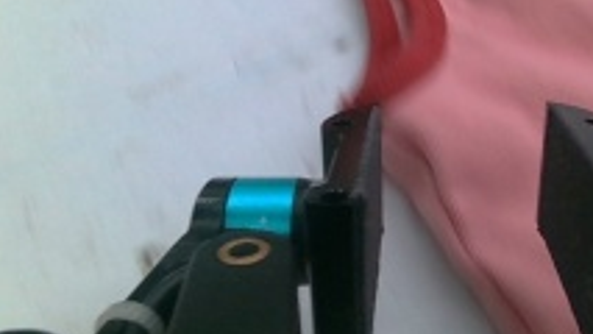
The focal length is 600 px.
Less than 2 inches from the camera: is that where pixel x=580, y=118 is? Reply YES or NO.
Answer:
NO
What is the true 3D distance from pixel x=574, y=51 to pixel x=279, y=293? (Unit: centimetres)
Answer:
13.0 centimetres
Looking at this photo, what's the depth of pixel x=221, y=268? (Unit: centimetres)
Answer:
7.2 centimetres
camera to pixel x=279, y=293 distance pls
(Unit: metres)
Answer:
0.066 metres
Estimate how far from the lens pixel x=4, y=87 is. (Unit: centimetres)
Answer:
17.5 centimetres
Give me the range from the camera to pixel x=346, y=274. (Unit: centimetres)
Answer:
7.8 centimetres
